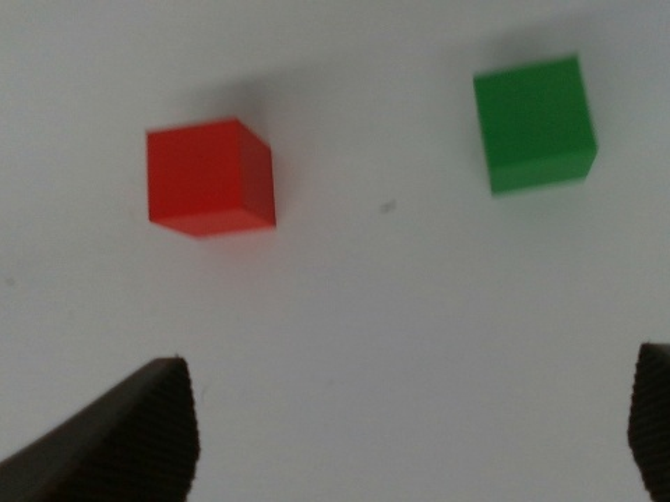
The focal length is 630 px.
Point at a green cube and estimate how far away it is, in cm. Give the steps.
Location: (538, 137)
Opposite edges: (524, 65), (547, 183)
Apparent size = √((547 - 524)² + (183 - 65)²) = 120 px
Actual size ≈ 5.8 cm
Depth = focal length · actual size / apparent size = 630 · 5.8 / 120 = 30.4 cm
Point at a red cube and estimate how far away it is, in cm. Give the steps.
Location: (210, 158)
Opposite edges: (148, 182), (271, 173)
Apparent size = √((271 - 148)² + (182 - 173)²) = 123 px
Actual size ≈ 6.5 cm
Depth = focal length · actual size / apparent size = 630 · 6.5 / 123 = 33.3 cm
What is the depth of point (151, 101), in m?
0.388
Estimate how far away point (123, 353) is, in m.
0.363
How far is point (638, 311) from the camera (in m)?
0.322
